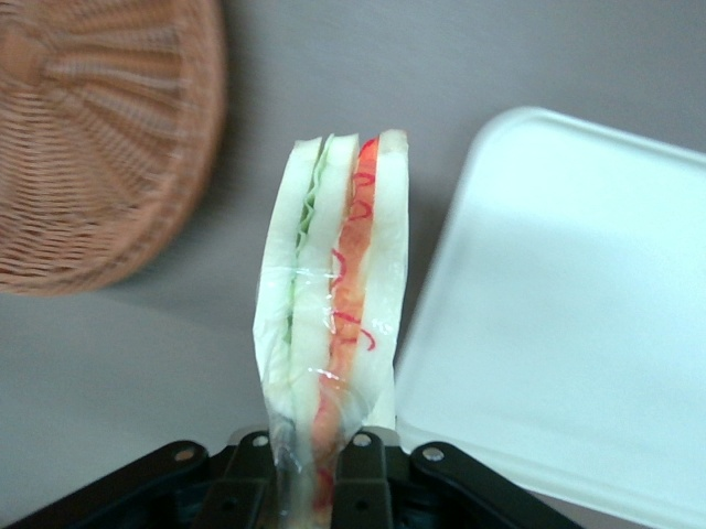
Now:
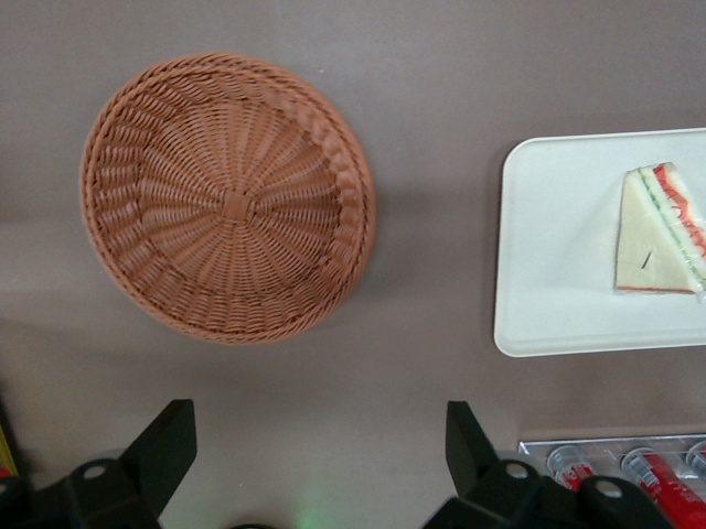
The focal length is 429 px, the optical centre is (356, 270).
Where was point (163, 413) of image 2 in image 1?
on the gripper
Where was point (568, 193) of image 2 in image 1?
[571, 232]
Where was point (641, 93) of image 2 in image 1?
out of view
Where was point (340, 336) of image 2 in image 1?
[158, 327]
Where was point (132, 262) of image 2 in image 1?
out of view
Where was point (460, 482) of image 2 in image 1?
on the gripper
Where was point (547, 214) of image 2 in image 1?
[525, 254]
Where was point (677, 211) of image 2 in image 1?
out of view
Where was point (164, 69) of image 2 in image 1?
out of view
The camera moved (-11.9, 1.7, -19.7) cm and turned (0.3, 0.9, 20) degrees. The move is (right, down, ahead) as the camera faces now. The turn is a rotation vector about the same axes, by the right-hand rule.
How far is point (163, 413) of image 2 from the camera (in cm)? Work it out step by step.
Same point in image 1: it moves with the camera, so can't triangulate
Depth ≈ 13.4 cm
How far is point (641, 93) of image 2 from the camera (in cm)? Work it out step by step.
Same point in image 1: out of view, so can't triangulate
Depth ≈ 44.3 cm
